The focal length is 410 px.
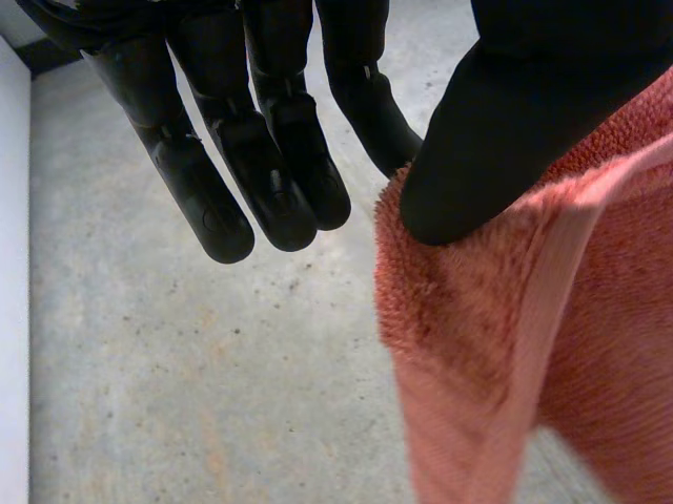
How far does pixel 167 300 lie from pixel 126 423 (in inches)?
7.20

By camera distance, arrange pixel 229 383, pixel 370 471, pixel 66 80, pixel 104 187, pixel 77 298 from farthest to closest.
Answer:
pixel 66 80, pixel 104 187, pixel 77 298, pixel 229 383, pixel 370 471

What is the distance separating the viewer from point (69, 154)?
0.90 metres

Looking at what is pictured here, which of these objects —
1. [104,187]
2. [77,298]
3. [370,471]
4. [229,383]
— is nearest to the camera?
[370,471]

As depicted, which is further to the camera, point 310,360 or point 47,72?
point 47,72

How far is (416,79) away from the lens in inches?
34.95

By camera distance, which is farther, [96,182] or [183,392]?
[96,182]

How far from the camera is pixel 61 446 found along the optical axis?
20.97 inches

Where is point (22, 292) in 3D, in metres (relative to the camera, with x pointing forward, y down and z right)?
(0.660, 0.060, -0.509)

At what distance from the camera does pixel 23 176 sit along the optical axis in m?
0.83

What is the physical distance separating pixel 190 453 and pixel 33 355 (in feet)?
1.03

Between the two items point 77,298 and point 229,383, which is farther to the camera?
point 77,298

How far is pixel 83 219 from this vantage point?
0.78 meters

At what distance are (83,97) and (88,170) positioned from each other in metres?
0.31

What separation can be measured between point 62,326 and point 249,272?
306mm

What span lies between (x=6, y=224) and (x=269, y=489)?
2.070ft

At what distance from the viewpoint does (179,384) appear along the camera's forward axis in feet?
1.83

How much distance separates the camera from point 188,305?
2.069ft

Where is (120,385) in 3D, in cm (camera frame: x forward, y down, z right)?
(57.0, 18.2, -30.2)

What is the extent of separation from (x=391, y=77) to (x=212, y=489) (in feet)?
2.76

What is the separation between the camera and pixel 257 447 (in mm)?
496

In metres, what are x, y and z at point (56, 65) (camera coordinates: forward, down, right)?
(1.138, -0.530, -0.783)

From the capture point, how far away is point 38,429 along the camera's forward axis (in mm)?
550
